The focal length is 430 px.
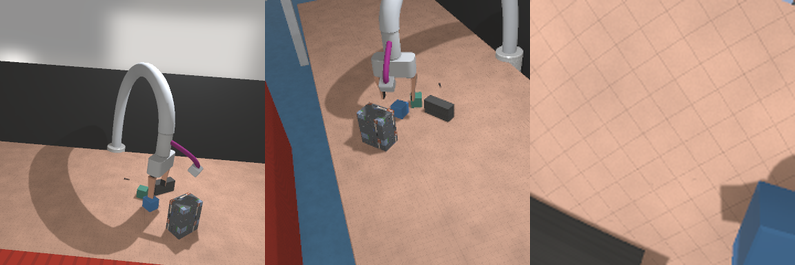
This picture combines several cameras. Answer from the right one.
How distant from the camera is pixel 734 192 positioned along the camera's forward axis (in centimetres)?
18.7

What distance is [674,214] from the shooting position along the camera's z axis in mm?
197

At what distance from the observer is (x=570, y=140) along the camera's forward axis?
19.3cm

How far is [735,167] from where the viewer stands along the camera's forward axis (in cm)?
18.2
